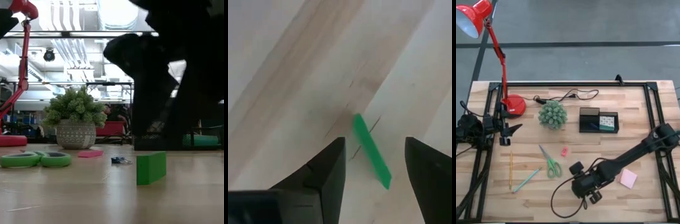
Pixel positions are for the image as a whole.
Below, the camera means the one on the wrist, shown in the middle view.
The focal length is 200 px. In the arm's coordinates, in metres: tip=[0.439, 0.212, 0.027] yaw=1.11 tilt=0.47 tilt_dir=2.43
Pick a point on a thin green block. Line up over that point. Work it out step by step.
Thin green block: at (370, 150)
Where the gripper would land: (371, 143)
Offset right in the picture ≈ 0.000 m
Offset up in the picture ≈ -0.004 m
Picture right, in the arm's axes = (cos(yaw), sin(yaw)) = (cos(1.11), sin(1.11)) = (0.445, 0.896)
Picture up, in the arm's axes = (-sin(yaw), cos(yaw)) = (-0.896, 0.445)
Move = offset right × picture right + offset up × picture up = 0.000 × (0.445, 0.896) + (-0.004) × (-0.896, 0.445) = (0.004, -0.002) m
Goal = tip + move = (0.439, 0.212) + (0.004, -0.002) = (0.443, 0.210) m
Distance to move = √(0.004² + (-0.002)²) = 0.004 m
Lined up to begin with (within 0.02 m)? 0.004 < 0.02, so yes
